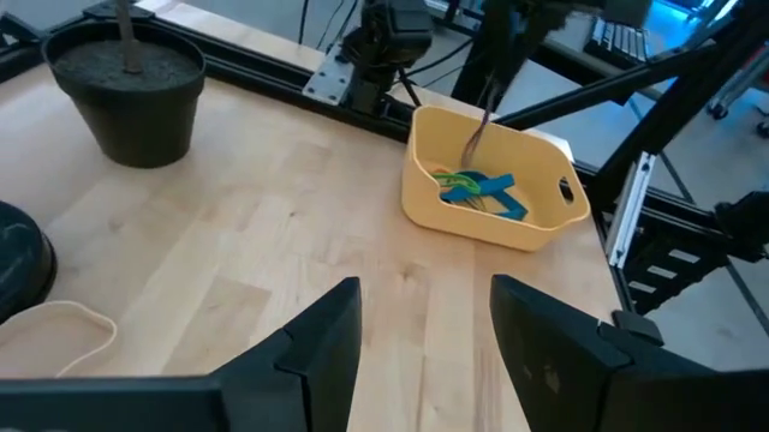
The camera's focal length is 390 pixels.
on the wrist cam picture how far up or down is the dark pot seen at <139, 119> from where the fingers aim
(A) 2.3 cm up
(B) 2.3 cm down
A
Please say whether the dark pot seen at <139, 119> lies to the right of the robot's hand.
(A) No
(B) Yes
A
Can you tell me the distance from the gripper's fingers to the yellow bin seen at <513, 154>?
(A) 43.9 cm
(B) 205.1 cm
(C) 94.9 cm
A
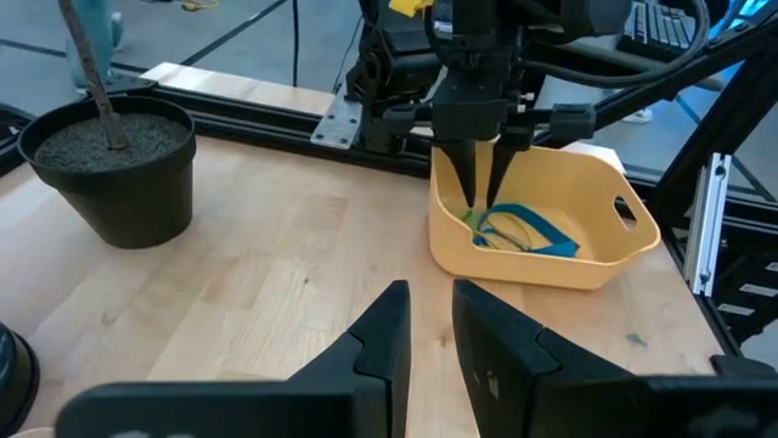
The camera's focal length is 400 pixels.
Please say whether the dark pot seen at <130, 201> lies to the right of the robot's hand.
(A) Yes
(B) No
B
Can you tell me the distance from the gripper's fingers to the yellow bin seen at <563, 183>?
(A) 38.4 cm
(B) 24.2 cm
A
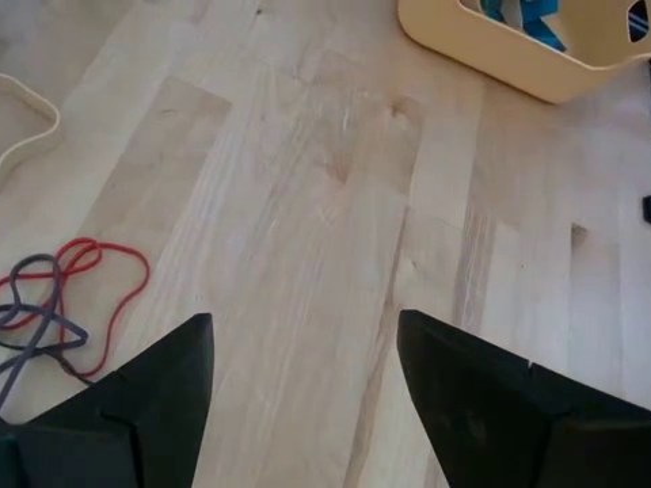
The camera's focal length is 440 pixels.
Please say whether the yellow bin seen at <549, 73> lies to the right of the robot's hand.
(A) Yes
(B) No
A
